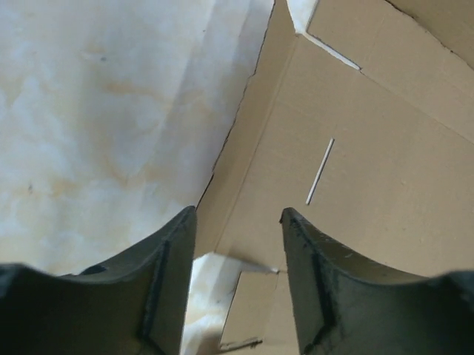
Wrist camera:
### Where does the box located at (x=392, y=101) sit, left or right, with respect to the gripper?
right

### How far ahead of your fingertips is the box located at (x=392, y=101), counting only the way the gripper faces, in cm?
13.4cm

